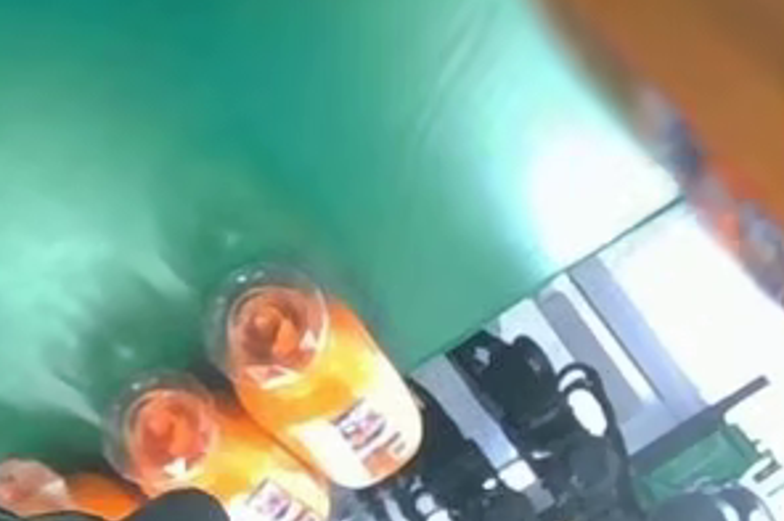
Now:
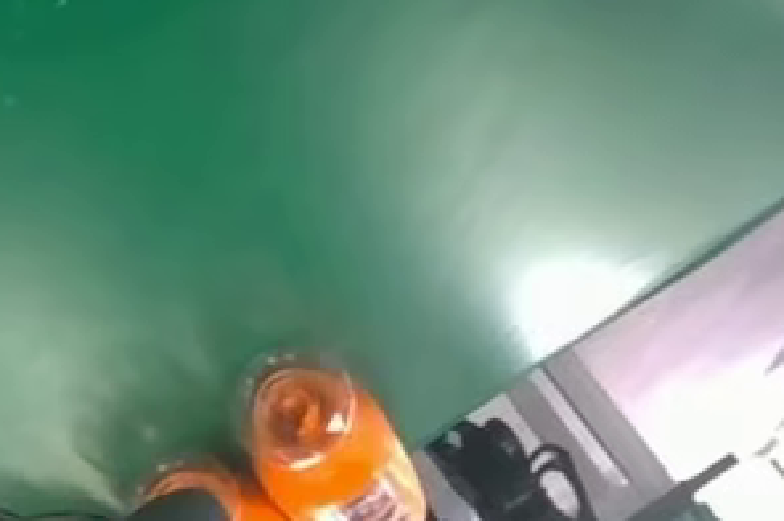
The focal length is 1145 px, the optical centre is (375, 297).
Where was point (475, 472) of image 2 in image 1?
[500, 389]
